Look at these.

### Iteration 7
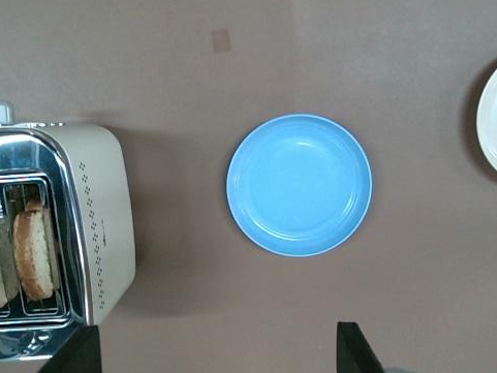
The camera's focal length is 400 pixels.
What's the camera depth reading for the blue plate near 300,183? 566 mm

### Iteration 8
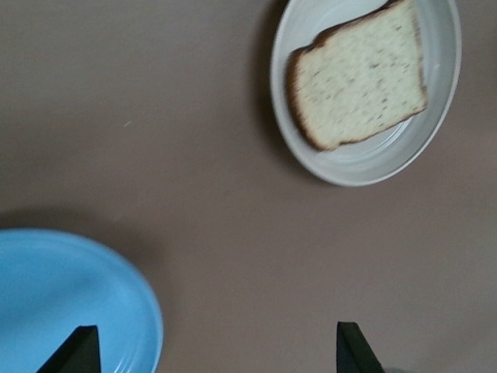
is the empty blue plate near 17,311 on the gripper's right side no

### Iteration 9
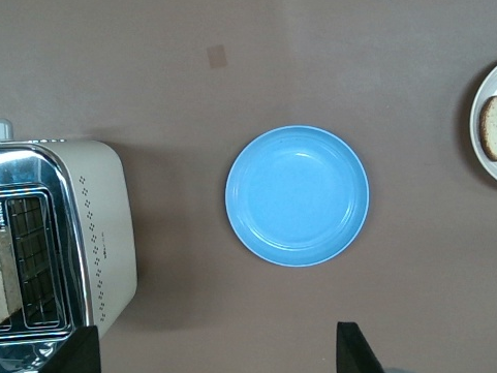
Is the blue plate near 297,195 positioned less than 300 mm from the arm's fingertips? no
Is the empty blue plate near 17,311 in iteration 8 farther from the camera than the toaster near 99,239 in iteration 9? no
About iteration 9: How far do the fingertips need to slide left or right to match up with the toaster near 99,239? left by 159 mm
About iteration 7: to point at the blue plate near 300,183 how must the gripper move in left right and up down right by 86 mm, up by 22 mm
